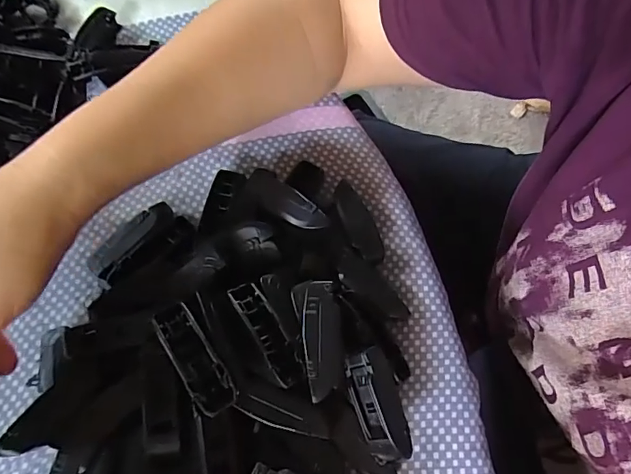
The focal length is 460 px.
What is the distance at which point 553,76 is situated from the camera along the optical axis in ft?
0.749

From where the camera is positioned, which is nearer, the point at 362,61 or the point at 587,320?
the point at 587,320

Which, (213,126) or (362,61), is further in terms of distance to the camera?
(362,61)

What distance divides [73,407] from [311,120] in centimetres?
21.4

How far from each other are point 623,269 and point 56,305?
1.056 feet

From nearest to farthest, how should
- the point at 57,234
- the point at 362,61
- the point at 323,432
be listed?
the point at 57,234, the point at 323,432, the point at 362,61

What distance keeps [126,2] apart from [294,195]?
0.235m

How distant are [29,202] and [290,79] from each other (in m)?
0.151

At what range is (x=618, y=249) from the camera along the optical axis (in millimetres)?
233

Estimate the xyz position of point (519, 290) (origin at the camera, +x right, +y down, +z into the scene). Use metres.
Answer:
(0.141, 0.037, 0.308)

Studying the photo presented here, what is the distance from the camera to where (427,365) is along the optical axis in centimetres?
25.9

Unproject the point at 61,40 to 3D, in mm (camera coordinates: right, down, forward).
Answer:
(-184, -144, 353)

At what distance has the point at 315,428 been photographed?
224 mm

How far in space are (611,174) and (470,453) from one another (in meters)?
0.164

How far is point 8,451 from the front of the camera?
0.776 feet

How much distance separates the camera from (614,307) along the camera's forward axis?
242 millimetres

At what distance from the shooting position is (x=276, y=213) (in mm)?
258

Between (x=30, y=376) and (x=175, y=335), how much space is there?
115mm

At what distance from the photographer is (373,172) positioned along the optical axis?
30.4cm

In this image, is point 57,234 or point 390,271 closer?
point 57,234

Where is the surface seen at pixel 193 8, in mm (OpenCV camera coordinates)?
(-93, -176, 363)

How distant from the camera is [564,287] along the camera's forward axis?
27.2cm

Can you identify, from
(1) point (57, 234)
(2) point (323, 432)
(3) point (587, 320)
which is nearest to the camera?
(1) point (57, 234)
